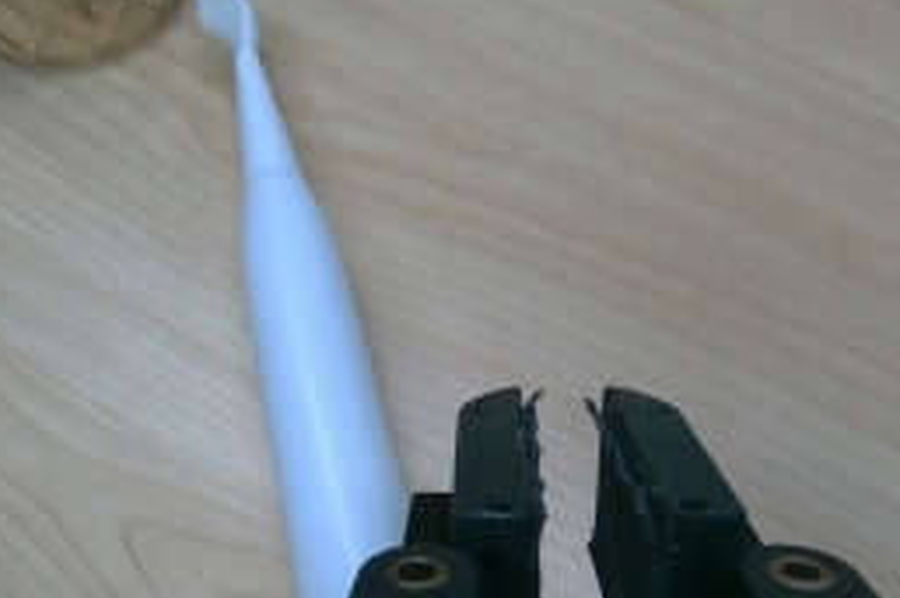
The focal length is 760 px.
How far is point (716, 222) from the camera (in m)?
0.201
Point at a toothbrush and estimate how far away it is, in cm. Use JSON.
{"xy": [344, 498], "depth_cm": 15.4}
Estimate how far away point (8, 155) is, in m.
0.213
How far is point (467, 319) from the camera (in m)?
0.187
